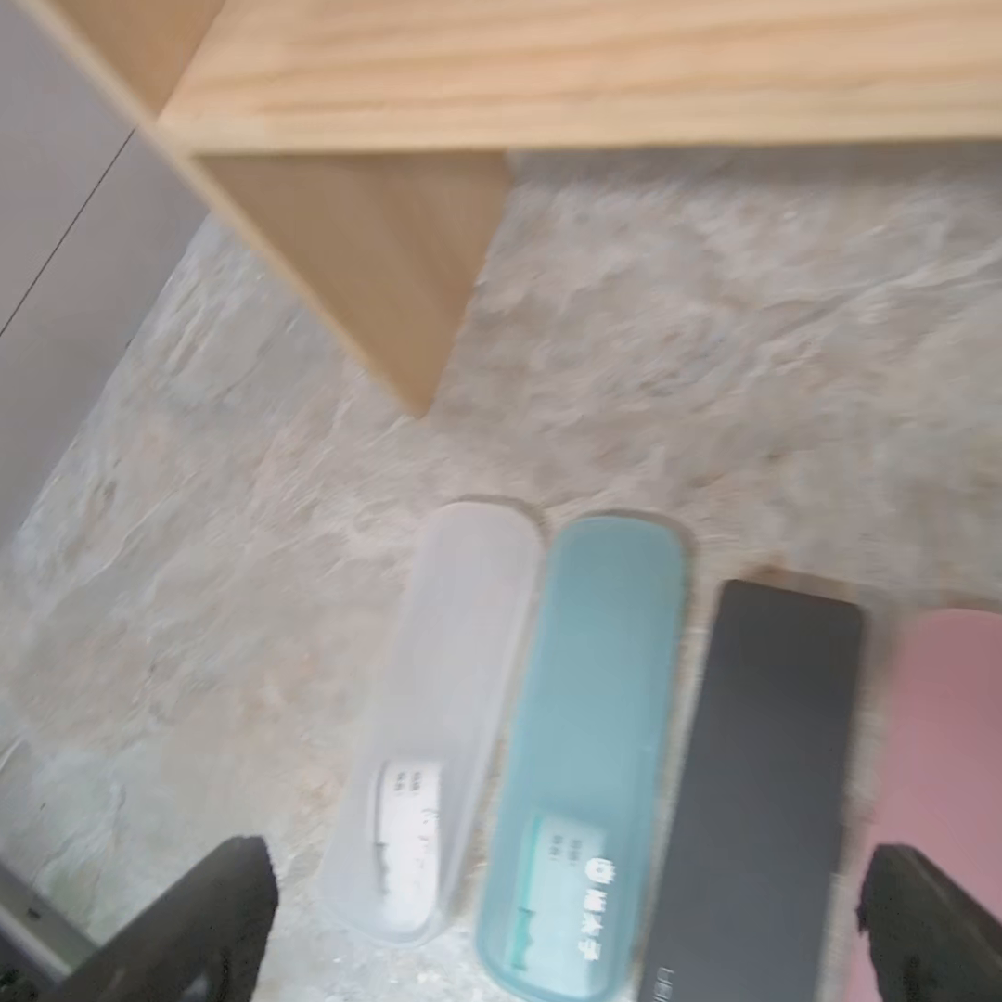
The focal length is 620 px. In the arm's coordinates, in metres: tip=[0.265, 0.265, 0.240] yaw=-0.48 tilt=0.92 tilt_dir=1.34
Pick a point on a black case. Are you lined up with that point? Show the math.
Black case: pixel (771, 742)
Spot straight below the gripper: (708, 830)
Error right in the image ≈ 0.031 m
Error up in the image ≈ 0.035 m
Image right, in the arm's axes = (cos(yaw), sin(yaw)) = (cos(-0.48), sin(-0.48)) = (0.887, -0.462)
Image up, in the arm's axes = (-sin(yaw), cos(yaw)) = (0.462, 0.887)
Move = error right · image right + error up · image up = 0.031 · (0.887, -0.462) + 0.035 · (0.462, 0.887) = (0.044, 0.017) m
New position = tip + move = (0.265, 0.265) + (0.044, 0.017) = (0.309, 0.282) m
Length of the move = √(0.044² + 0.017²) = 0.047 m
Lined up (within 0.02 m)? 0.047 ≥ 0.02, so no
